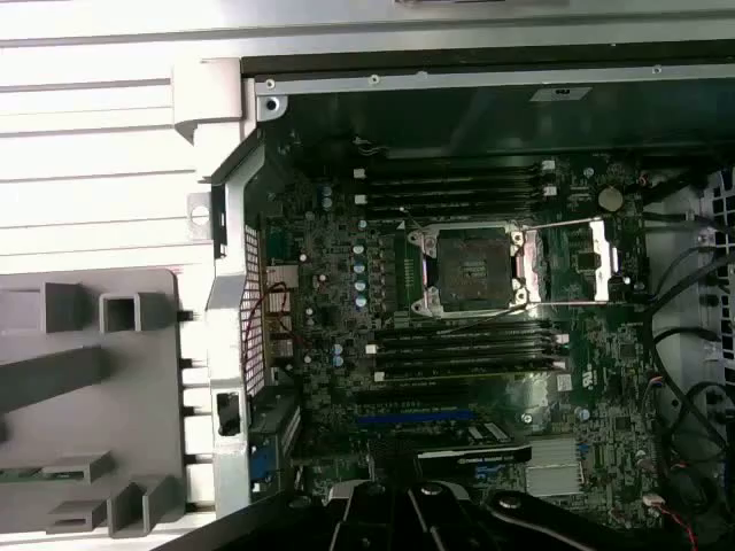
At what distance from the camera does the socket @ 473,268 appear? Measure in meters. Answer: I'd estimate 0.363 meters.
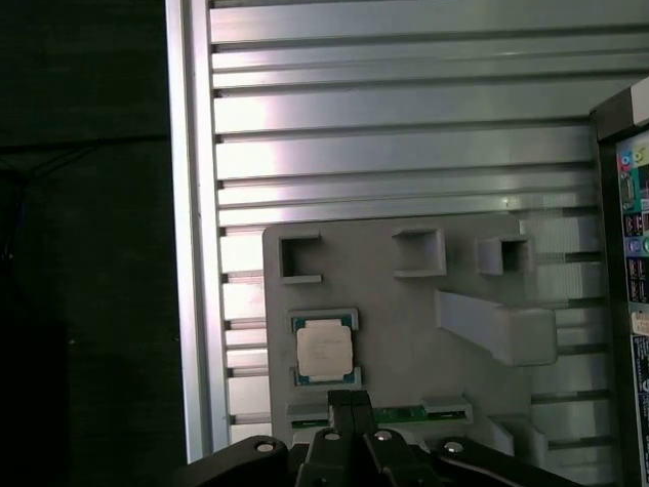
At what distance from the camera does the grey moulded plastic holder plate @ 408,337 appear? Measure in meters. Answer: I'd estimate 0.339 meters.
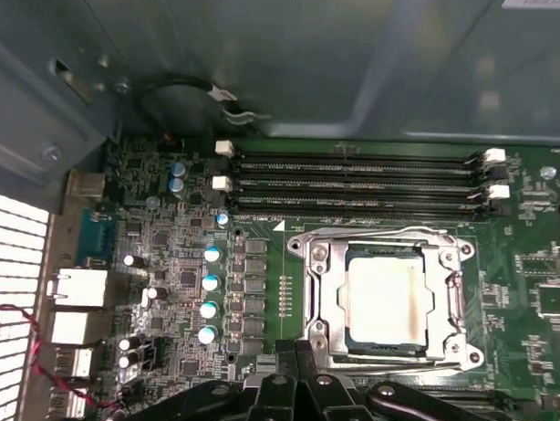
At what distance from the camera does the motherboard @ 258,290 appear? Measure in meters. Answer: I'd estimate 0.189 meters.
